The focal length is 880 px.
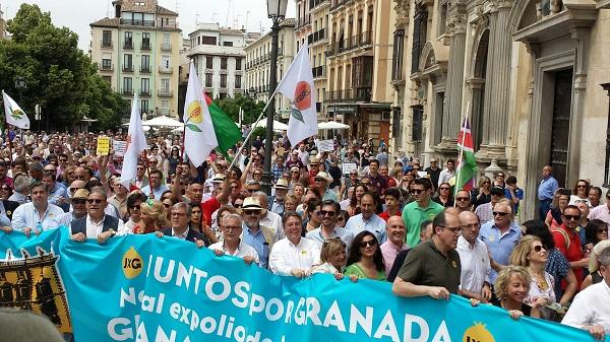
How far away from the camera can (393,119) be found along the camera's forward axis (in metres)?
35.8

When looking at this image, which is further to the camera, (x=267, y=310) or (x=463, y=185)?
(x=463, y=185)

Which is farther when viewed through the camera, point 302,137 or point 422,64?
point 422,64

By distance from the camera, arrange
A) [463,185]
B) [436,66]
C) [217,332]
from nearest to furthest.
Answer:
[217,332], [463,185], [436,66]

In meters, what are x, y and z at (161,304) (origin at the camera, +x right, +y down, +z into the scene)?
(-1.05, 0.98, 6.47)

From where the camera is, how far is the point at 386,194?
9.47m

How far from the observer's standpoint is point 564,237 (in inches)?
320

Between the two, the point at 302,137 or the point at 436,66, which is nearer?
the point at 302,137

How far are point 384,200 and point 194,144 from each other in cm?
268

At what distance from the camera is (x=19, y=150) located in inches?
845

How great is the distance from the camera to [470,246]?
6.96m

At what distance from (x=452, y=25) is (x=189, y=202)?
1663cm

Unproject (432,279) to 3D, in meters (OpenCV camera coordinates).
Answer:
(0.80, 0.68, 5.50)

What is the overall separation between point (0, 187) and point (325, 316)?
6019 millimetres

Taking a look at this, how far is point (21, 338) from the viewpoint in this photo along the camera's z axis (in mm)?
1467

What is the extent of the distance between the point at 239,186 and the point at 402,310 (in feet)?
21.3

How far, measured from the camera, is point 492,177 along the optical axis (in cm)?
1850

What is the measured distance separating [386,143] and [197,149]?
3675cm

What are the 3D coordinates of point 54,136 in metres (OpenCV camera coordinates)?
(-9.42, -1.30, 33.19)

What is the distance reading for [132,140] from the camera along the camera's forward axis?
11266mm

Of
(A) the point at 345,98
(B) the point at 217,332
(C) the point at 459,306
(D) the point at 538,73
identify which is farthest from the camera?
(A) the point at 345,98

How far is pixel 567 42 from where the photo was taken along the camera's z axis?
15.9m

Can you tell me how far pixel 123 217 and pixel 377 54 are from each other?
38832 millimetres
